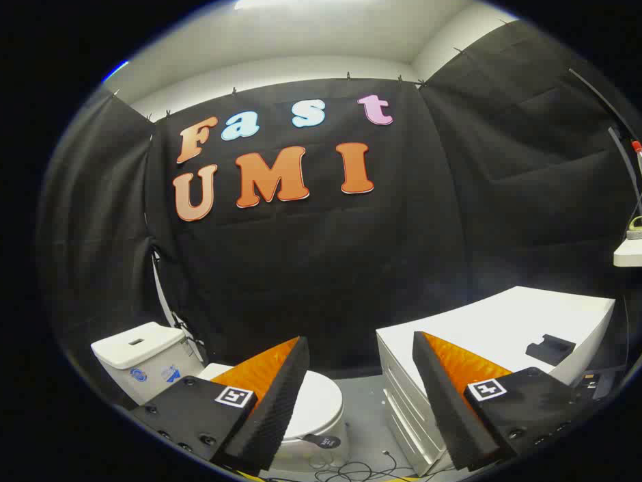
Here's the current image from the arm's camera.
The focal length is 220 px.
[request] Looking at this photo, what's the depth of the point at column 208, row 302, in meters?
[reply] 1.328
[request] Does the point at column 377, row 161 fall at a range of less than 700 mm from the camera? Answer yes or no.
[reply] No
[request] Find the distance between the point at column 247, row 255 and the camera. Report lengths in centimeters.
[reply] 125.2
